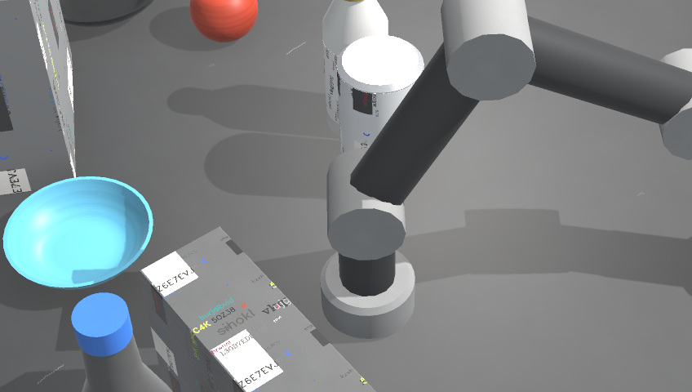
Give the depth of the bowl @ (x=77, y=232) relative to the camera. No need to be exact.
Answer: 105 cm.
How far from the bowl @ (x=77, y=232) is pixel (x=585, y=362)? No need to be exact.
Answer: 41 cm.
How far away does pixel (x=241, y=221) sit from the point where this was shot? No need to be exact.
Answer: 106 cm.
